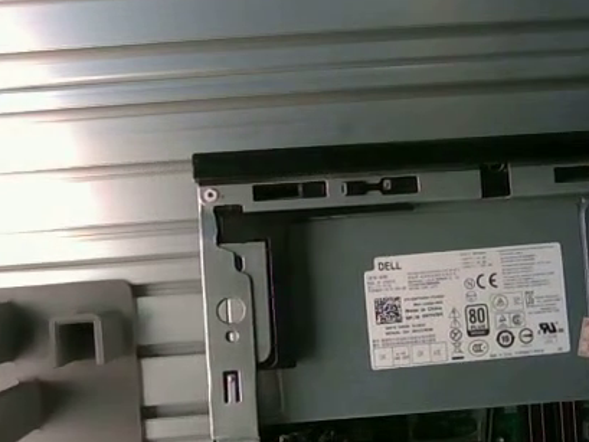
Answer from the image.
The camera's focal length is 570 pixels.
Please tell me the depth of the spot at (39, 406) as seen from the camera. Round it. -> The range from the camera to the spot at (39, 406) is 35 centimetres.
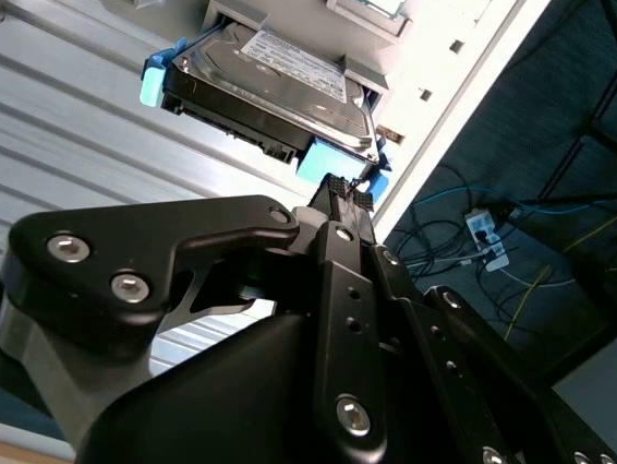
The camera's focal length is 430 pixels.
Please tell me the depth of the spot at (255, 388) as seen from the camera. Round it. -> The range from the camera to the spot at (255, 388) is 7 centimetres.
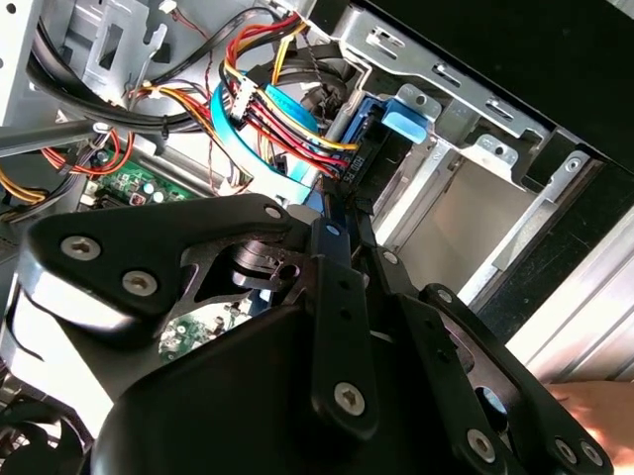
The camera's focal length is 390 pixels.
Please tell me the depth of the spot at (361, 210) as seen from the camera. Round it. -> The range from the camera to the spot at (361, 210) is 15 centimetres.
